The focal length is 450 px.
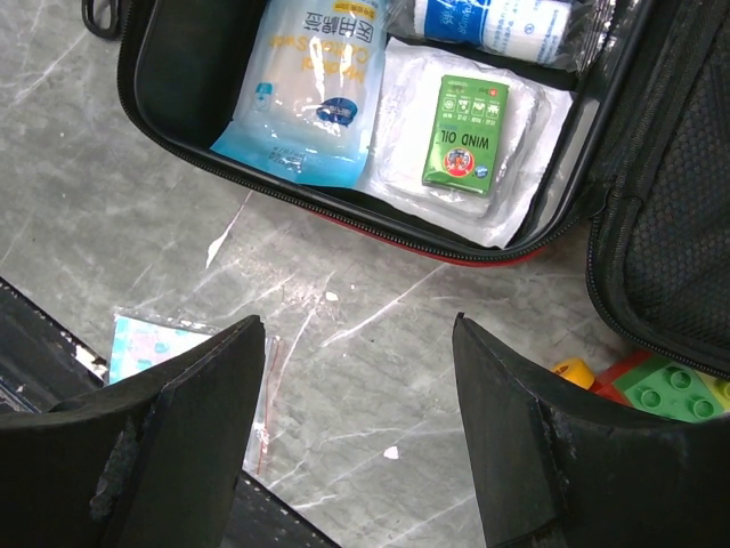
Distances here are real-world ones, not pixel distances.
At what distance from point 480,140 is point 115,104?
0.849 ft

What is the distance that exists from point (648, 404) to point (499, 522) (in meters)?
0.16

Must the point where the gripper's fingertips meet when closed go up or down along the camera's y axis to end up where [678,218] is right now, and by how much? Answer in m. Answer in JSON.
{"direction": "up", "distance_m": 0.039}

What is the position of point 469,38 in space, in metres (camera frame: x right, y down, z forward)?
(0.052, -0.127, 0.242)

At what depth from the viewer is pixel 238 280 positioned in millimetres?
301

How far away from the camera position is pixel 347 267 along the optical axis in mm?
287

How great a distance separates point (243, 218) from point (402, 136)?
4.69 inches

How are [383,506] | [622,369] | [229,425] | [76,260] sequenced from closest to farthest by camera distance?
[229,425] < [622,369] < [383,506] < [76,260]

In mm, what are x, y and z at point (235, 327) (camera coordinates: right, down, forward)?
(-41, 16, 133)

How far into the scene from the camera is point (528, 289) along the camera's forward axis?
0.27m

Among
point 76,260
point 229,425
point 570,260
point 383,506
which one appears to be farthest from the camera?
point 76,260

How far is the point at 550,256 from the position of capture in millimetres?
265

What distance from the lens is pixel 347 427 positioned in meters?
0.29

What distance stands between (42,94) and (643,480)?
0.42 metres

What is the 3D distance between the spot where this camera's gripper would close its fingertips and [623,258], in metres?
0.10

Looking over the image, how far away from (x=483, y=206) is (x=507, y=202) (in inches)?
0.65

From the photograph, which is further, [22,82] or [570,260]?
[22,82]

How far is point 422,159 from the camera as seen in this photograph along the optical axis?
0.25 m

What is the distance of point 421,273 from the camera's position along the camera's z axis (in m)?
0.28

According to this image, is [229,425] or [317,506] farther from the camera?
[317,506]

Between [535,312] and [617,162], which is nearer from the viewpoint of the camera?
[617,162]

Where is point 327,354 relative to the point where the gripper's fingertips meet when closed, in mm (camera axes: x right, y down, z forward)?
(-24, 35, 141)

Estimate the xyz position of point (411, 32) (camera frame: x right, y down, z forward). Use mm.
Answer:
(21, -136, 254)

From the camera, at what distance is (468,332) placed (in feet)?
0.42

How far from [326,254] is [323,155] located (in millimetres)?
62

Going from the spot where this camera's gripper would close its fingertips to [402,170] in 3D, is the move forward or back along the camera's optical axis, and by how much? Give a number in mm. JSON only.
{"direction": "forward", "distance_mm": 107}

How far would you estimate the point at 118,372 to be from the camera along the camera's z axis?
1.027ft
